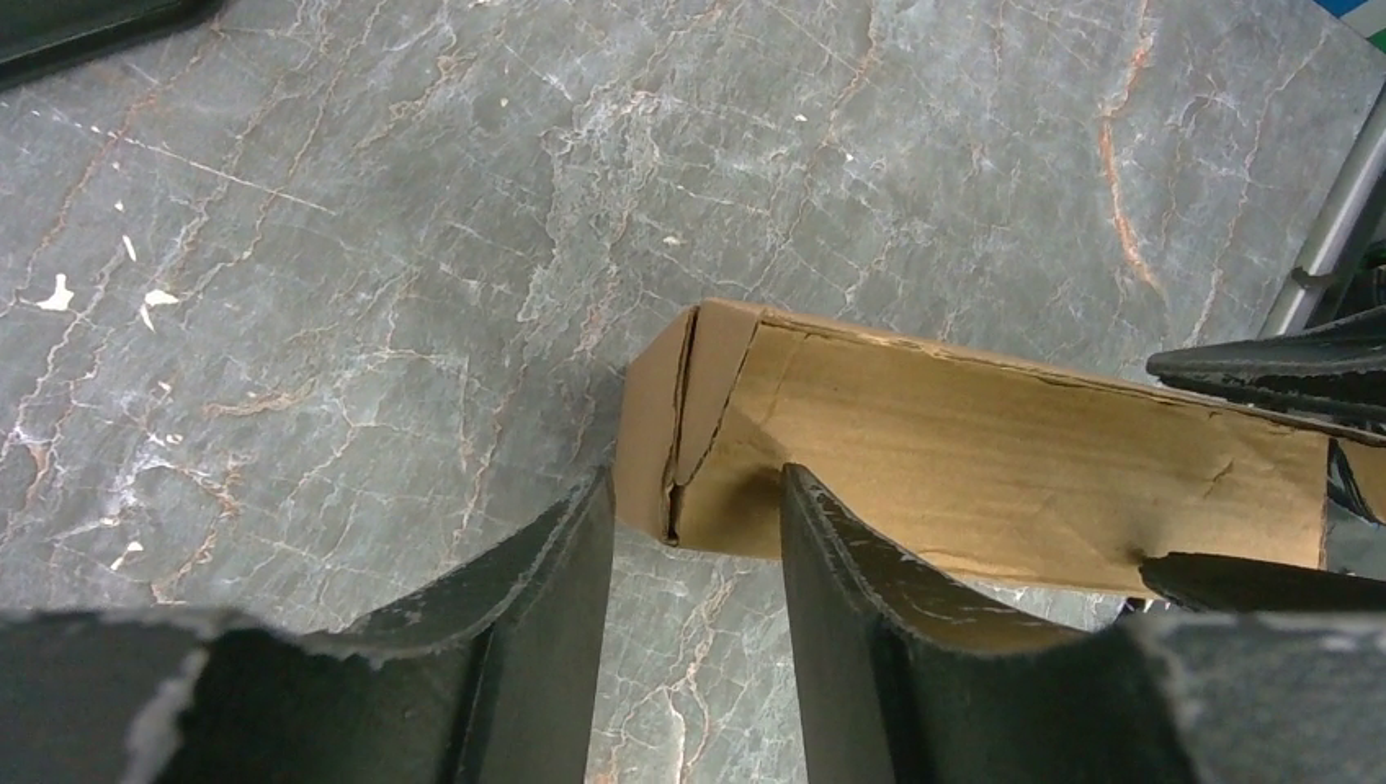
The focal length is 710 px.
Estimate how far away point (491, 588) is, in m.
0.084
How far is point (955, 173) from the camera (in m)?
0.284
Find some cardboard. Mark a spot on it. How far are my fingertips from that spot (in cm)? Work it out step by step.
Where the fingertips would meet: pixel (695, 482), depth ≈ 14.9 cm
Cardboard: pixel (1037, 472), depth ≈ 16.5 cm
Ahead = object depth - fingertip depth = 16.5 - 14.9 = 1.6 cm
Right of the fingertips ≈ 8.0 cm
Down from the fingertips ≈ 0.0 cm
Straight-line distance = sqrt(ahead^2 + right^2 + down^2) = sqrt(1.6^2 + 8.0^2 + 0.0^2) = 8.2 cm
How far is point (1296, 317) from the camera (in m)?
0.319
